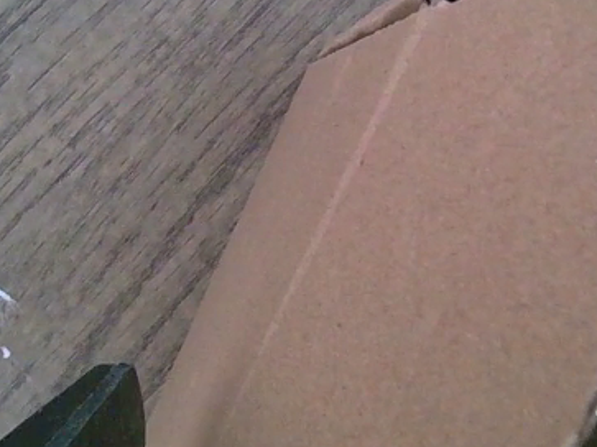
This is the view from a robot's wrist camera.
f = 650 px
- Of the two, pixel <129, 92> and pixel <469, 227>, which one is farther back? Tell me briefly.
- Pixel <129, 92>.
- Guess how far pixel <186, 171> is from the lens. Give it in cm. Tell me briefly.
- Roughly 17.6 centimetres from the viewpoint.
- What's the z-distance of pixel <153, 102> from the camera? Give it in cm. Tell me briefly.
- Close to 17.2 centimetres.
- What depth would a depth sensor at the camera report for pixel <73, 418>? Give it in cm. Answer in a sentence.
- It's 7.6 centimetres away.
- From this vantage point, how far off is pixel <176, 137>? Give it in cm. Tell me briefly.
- About 17.4 centimetres.
